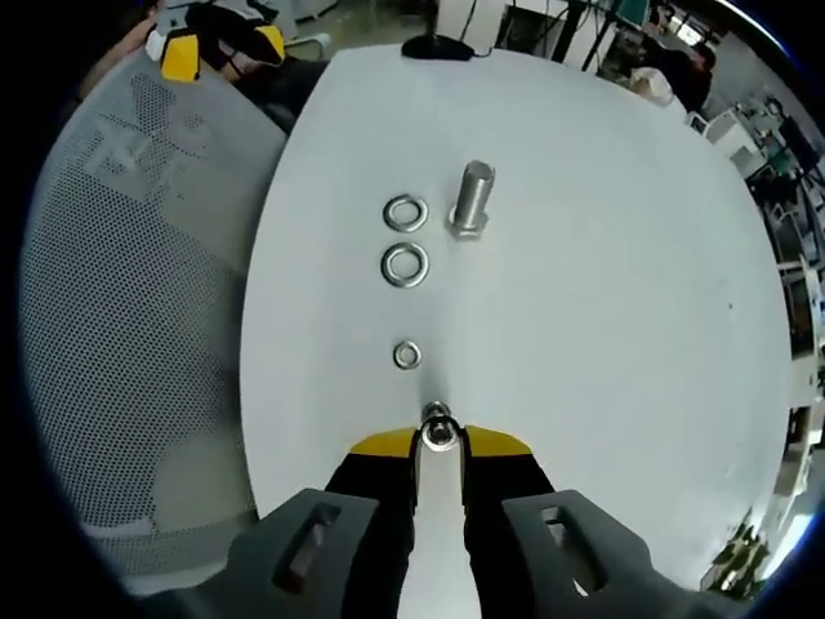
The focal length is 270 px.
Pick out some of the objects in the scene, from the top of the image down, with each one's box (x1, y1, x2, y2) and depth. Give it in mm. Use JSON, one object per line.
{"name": "large silver bolt", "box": [447, 160, 495, 240], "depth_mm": 186}
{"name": "metal ring washer", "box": [383, 195, 428, 233], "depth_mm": 209}
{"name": "metal ring washer", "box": [382, 242, 429, 289], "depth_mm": 197}
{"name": "metal ring washer", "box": [393, 340, 423, 370], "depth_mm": 186}
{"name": "large silver bolt", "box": [422, 401, 459, 453], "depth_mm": 122}

